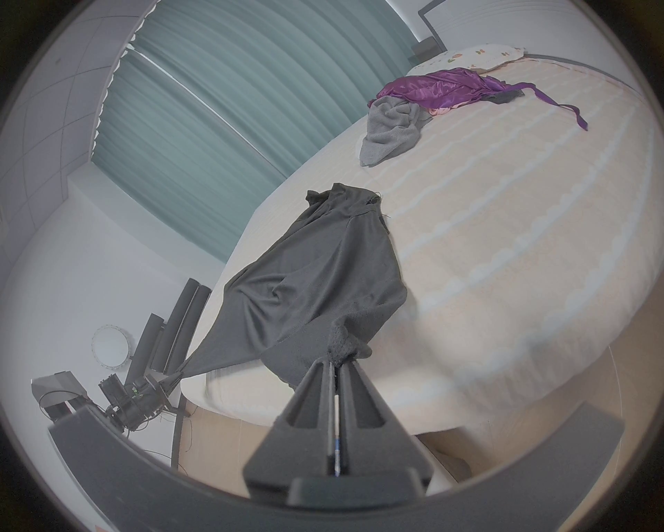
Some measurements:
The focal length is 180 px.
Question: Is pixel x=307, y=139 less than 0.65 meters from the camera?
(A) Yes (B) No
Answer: (B) No

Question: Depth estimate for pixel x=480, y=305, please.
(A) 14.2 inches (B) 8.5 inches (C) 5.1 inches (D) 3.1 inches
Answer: (C) 5.1 inches

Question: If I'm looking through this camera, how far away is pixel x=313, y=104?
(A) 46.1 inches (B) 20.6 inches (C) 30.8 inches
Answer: (A) 46.1 inches

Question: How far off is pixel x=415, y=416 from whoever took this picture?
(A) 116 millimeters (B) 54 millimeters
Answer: (A) 116 millimeters

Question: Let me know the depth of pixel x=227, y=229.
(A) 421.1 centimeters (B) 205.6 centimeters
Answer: (B) 205.6 centimeters

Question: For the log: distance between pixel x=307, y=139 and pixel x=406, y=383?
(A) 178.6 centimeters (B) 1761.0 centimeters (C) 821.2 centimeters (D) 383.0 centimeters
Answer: (A) 178.6 centimeters

